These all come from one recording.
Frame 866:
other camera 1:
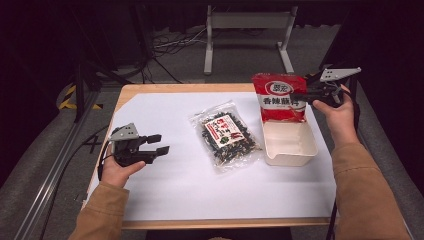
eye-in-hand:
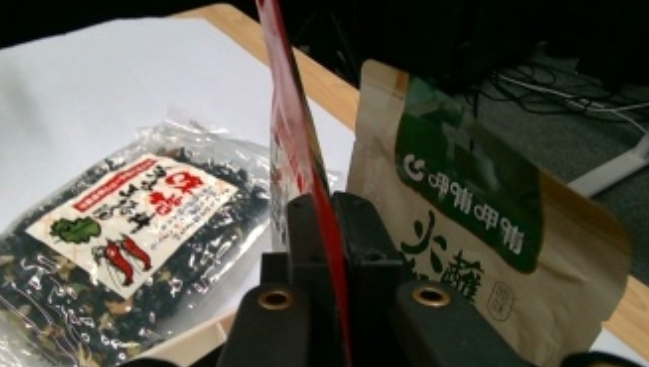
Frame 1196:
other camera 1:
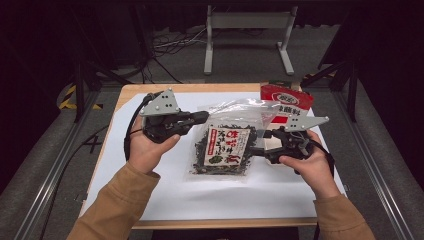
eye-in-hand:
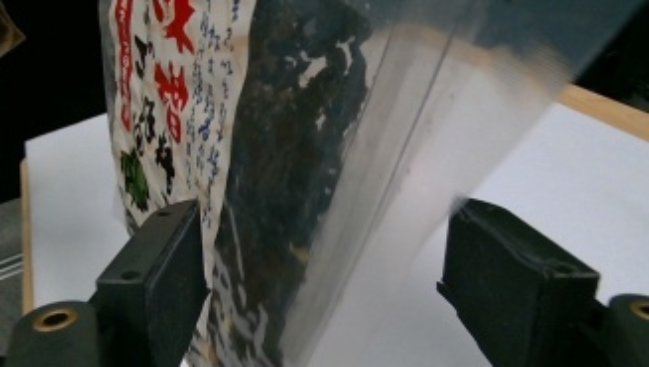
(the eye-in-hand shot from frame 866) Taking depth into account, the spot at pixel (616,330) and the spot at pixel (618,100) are 1781 millimeters apart.
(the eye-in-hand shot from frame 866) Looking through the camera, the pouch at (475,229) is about 164 millimeters away.
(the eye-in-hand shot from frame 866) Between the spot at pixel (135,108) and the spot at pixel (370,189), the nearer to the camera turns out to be the spot at pixel (370,189).
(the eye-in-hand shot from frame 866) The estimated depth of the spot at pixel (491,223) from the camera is 155 millimeters.
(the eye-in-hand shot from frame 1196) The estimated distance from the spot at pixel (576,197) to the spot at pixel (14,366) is 379 millimeters.
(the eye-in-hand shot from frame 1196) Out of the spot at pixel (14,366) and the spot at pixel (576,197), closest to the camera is the spot at pixel (14,366).
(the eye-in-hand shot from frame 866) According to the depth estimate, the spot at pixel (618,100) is 1767 millimeters from the camera.
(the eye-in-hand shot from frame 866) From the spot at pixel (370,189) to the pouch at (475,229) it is 60 millimeters.
